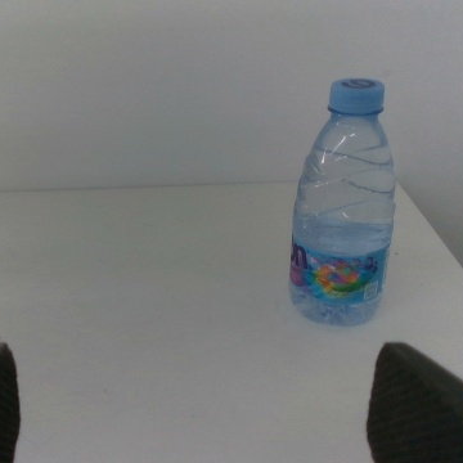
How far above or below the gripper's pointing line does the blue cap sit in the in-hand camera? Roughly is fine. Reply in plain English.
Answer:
In the wrist camera image, the vertical offset of the blue cap from the gripper's pointing line is 28 mm up.
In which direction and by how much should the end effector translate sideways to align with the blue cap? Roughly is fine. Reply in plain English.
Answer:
Relative to the jaws, the side-to-side position of the blue cap is 103 mm to the right.
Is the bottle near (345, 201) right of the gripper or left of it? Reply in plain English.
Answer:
The lateral correction needed for the bottle near (345, 201) is to the right.
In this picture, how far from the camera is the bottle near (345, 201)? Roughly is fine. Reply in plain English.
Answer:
The camera depth at the bottle near (345, 201) is 363 mm.
